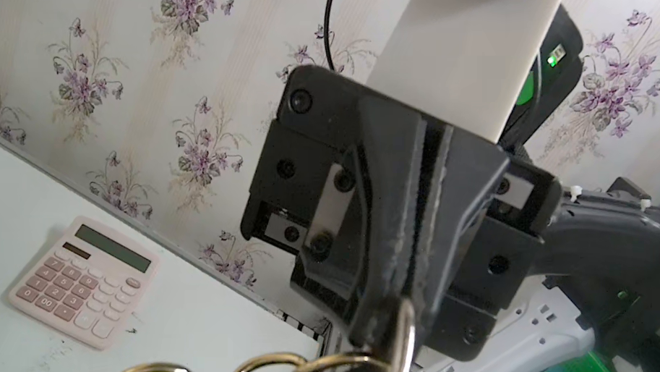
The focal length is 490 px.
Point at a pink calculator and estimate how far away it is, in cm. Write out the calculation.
Location: (82, 289)
Edge pixels: (41, 255), (136, 307)
Size in pixels = sqrt((136 - 41)^2 + (307 - 255)^2) = 108 px
Actual size ≈ 12.3 cm
Distance from the camera = focal length * actual size / size in pixels = 490 * 12.3 / 108 = 55.8 cm
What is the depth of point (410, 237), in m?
0.11
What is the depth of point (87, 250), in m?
0.61
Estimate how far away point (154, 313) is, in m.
0.63
